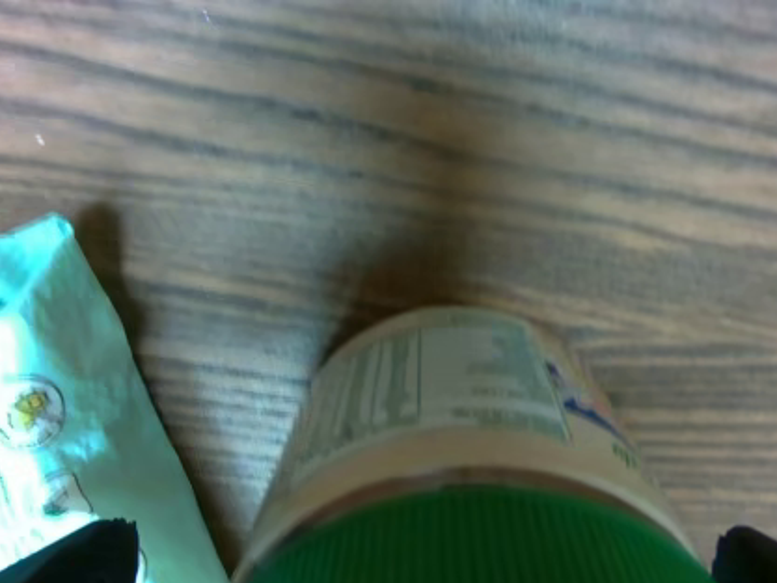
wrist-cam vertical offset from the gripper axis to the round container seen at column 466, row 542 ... up 1 inch
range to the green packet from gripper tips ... 3 inches
